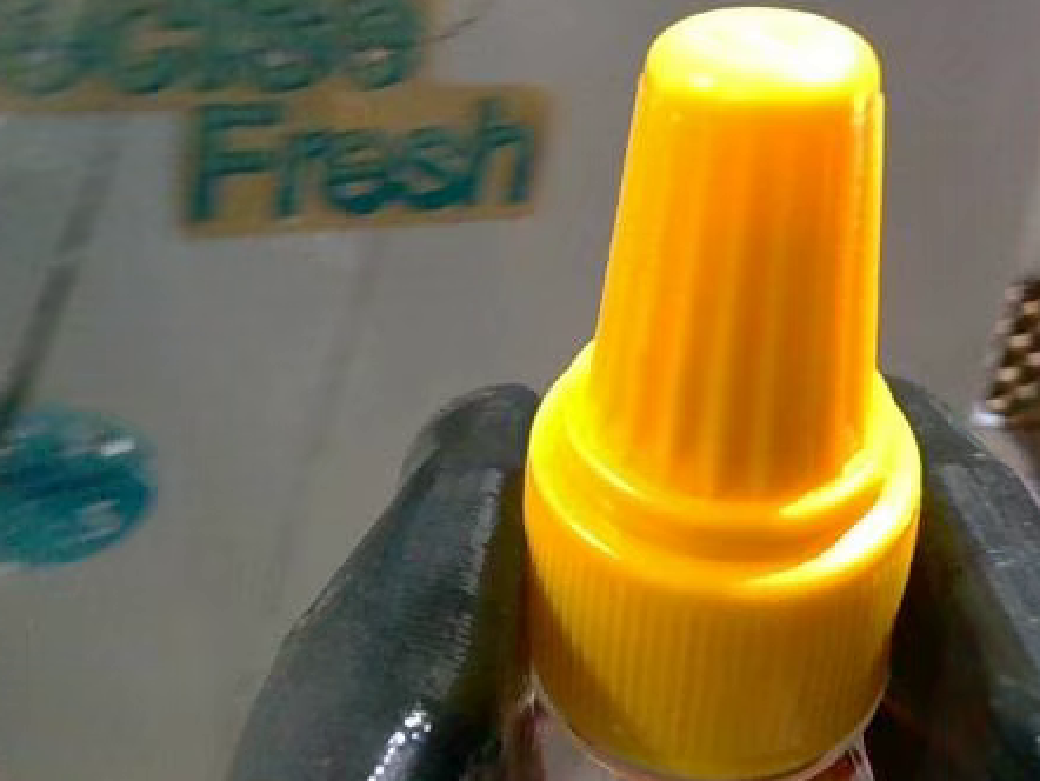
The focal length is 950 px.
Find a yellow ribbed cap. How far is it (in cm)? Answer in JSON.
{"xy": [723, 398], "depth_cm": 5.8}
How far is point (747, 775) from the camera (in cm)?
6.7
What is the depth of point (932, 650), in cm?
6.5
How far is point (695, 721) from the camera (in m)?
0.064
